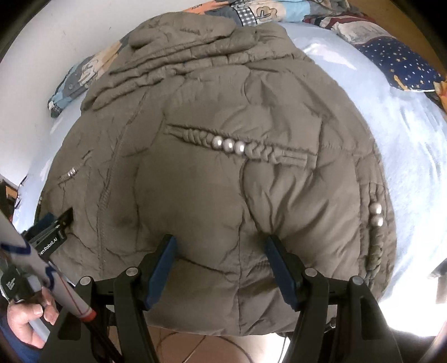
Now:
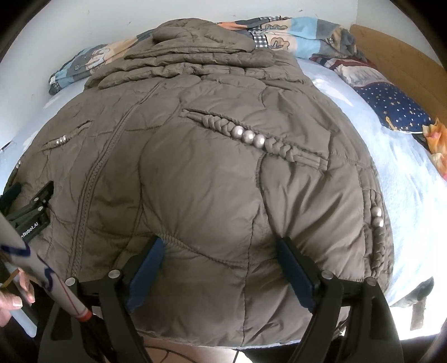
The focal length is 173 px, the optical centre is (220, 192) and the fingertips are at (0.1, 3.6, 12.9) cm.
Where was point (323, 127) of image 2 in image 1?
[314, 113]
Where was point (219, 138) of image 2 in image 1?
[201, 150]
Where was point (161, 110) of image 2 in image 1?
[147, 129]
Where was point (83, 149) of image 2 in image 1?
[91, 180]
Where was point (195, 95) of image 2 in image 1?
[177, 104]
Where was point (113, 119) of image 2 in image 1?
[109, 146]
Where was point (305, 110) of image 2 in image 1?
[292, 96]
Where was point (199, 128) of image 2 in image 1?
[181, 143]
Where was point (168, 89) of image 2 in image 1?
[153, 100]
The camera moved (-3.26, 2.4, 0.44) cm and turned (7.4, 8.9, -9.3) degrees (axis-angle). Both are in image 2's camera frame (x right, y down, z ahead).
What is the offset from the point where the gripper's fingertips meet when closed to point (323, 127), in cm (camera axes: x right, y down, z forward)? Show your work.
Same point in image 1: (314, 113)
Lens distortion: too large to triangulate
Estimated depth: about 14.4 cm
Right of the camera: about 10.5 cm
Down from the camera: about -6.6 cm
Offset = (right, down, depth) - fingertips = (10.5, -6.6, 14.4) - (0.1, 3.6, 12.9) = (10.4, -10.2, 1.5) cm
If I closed now, would that point be between the fingertips? no
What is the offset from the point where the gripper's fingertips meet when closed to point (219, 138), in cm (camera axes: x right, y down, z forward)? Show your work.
Same point in image 1: (201, 150)
Lens distortion: small
With the camera's turn undone = (201, 150) rotated by (-7.4, -8.9, 9.3) degrees = (179, 168)
Parallax in x = 179 - 219 = -40 px
Pixels from centre = 179 - 220 = -41 px
Depth = (focal length * move right - pixels from centre * move ahead) / parallax = (173 * (-3.26) - (-41) * 0.44) / (-40) = (-563.98 - (-18.04)) / (-40) = -545.94 / (-40) = 13.6 cm
Right of the camera: about -0.1 cm
Down from the camera: about -4.5 cm
Offset = (right, down, depth) - fingertips = (-0.1, -4.5, 13.6) - (0.1, 3.6, 12.9) = (-0.2, -8.1, 0.7) cm
If I closed now, would that point be between the fingertips? no
